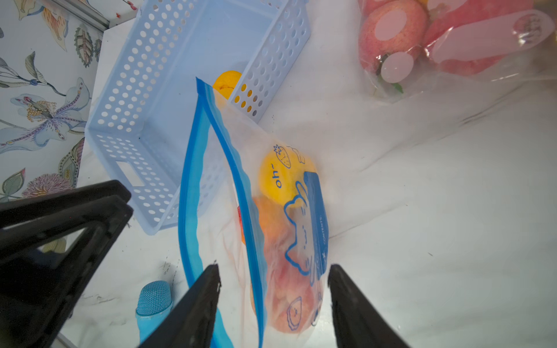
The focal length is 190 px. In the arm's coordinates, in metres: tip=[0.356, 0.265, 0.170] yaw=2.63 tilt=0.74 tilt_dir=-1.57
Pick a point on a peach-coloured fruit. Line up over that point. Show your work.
Peach-coloured fruit: pixel (393, 28)
Going straight down, the gripper lands at: (325, 233)
Error right in the image ~ 0.077 m
Error up in the image ~ 0.180 m
Image right, in the arm's axes = (cos(yaw), sin(yaw)) = (cos(2.63), sin(2.63)) = (-0.872, 0.490)
Image up, in the arm's axes = (-sin(yaw), cos(yaw)) = (-0.490, -0.872)
Move = error right * image right + error up * image up = 0.077 * (-0.872, 0.490) + 0.180 * (-0.490, -0.872) = (-0.155, -0.119) m
Target = tip + move = (0.356, 0.265) + (-0.155, -0.119) = (0.201, 0.146) m
Distance to move = sqrt((-0.155)**2 + (-0.119)**2) = 0.195 m
Lined up before moving (within 0.02 m)? 0.195 >= 0.02, so no
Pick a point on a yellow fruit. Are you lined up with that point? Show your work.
Yellow fruit: pixel (227, 81)
Going straight down, the gripper lands at: (325, 233)
Error right in the image ~ -0.108 m
Error up in the image ~ 0.178 m
Image right, in the arm's axes = (cos(yaw), sin(yaw)) = (cos(2.63), sin(2.63)) = (-0.872, 0.490)
Image up, in the arm's axes = (-sin(yaw), cos(yaw)) = (-0.490, -0.872)
Move = error right * image right + error up * image up = -0.108 * (-0.872, 0.490) + 0.178 * (-0.490, -0.872) = (0.007, -0.208) m
Target = tip + move = (0.356, 0.265) + (0.007, -0.208) = (0.363, 0.057) m
Distance to move = sqrt(0.007**2 + (-0.208)**2) = 0.208 m
Lined up (within 0.02 m)? 0.208 >= 0.02, so no
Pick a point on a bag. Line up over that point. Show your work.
Bag: pixel (426, 41)
Going straight down, the gripper lands at: (325, 233)
Error right in the image ~ 0.099 m
Error up in the image ~ 0.159 m
Image right, in the arm's axes = (cos(yaw), sin(yaw)) = (cos(2.63), sin(2.63)) = (-0.872, 0.490)
Image up, in the arm's axes = (-sin(yaw), cos(yaw)) = (-0.490, -0.872)
Move = error right * image right + error up * image up = 0.099 * (-0.872, 0.490) + 0.159 * (-0.490, -0.872) = (-0.164, -0.090) m
Target = tip + move = (0.356, 0.265) + (-0.164, -0.090) = (0.192, 0.175) m
Distance to move = sqrt((-0.164)**2 + (-0.090)**2) = 0.187 m
Lined up before moving (within 0.02 m)? 0.187 >= 0.02, so no
